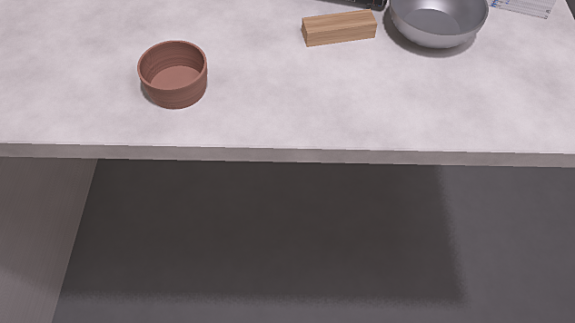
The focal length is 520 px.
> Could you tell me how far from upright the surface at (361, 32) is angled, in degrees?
0
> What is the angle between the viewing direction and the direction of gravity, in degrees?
34
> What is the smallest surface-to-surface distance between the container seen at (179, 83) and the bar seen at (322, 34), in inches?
5.0
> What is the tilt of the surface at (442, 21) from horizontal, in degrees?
0
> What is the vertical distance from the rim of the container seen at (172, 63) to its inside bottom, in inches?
1.4
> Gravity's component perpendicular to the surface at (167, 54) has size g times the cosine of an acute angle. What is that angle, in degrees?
83
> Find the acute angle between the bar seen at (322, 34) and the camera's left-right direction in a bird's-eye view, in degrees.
12
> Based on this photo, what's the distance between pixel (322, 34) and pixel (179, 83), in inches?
7.1
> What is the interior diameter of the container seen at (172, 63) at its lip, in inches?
2.8
